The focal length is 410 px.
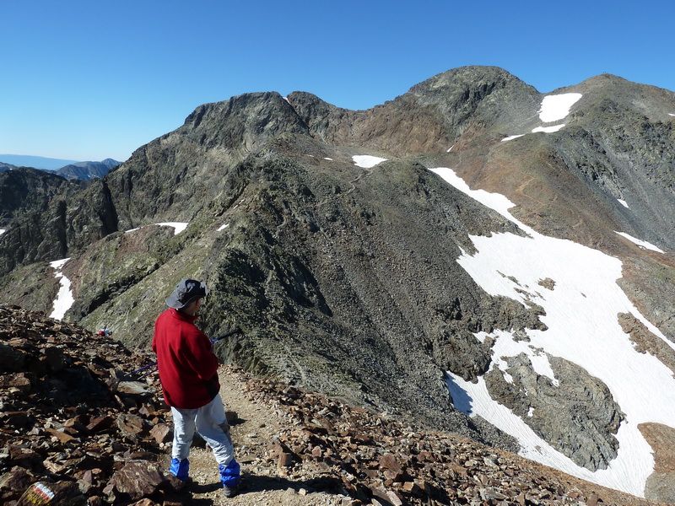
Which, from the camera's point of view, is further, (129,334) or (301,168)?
(301,168)

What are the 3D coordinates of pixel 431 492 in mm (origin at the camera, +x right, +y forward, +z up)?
(2018, 8758, -5132)

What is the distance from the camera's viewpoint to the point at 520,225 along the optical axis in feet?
191

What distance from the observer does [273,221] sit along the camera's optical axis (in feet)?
112

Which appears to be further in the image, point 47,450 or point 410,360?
point 410,360

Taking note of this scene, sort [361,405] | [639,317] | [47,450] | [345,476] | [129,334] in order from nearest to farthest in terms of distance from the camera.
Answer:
[47,450]
[345,476]
[361,405]
[129,334]
[639,317]

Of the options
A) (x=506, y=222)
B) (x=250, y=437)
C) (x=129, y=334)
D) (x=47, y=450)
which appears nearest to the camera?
(x=47, y=450)

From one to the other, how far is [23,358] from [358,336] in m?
20.9

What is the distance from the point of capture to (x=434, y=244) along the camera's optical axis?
43125 mm

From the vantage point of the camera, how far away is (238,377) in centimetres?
1383

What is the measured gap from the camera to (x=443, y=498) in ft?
29.2

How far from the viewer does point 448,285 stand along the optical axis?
127 feet

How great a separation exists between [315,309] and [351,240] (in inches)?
433

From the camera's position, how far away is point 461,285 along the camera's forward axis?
131 feet

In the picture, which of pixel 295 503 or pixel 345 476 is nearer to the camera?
pixel 295 503

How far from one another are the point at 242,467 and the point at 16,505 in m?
3.44

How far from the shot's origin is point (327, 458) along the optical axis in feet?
27.2

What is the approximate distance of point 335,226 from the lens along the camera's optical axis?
37.6m

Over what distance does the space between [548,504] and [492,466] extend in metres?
1.60

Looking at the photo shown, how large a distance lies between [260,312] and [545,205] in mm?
53779

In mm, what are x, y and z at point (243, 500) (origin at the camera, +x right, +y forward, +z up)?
(-1424, 6180, -3749)

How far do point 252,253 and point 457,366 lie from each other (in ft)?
60.1

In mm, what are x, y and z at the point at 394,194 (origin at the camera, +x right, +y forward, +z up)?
(6815, 48844, 7017)
